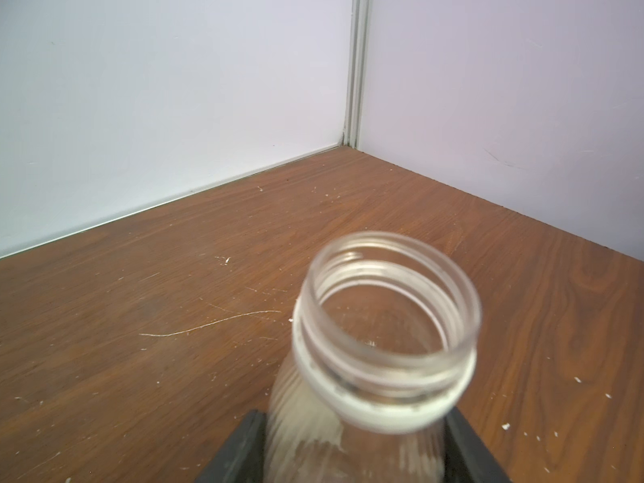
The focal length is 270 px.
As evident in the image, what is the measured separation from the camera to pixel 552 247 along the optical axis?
0.402 metres

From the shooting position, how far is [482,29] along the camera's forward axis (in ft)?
1.543

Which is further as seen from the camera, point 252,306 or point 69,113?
point 69,113

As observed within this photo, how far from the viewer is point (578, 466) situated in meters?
0.187

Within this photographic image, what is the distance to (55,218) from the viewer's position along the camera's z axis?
0.410 meters

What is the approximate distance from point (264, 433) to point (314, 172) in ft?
1.763

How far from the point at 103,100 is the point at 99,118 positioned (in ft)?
0.077

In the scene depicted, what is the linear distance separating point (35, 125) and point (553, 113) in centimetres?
73.8

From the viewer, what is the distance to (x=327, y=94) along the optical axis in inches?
25.96

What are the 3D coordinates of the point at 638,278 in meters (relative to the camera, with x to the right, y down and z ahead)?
(0.447, 0.048, 0.353)

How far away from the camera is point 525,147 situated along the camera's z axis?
0.479 metres

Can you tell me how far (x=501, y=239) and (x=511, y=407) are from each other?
26.4 centimetres

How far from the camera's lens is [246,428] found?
82mm

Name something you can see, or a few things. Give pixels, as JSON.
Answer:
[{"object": "plain bottle", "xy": [384, 334]}]

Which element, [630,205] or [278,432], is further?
[630,205]

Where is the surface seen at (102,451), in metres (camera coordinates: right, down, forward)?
(-0.164, 0.146, 0.199)

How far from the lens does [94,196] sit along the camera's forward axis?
16.96 inches

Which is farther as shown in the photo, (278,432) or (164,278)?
(164,278)
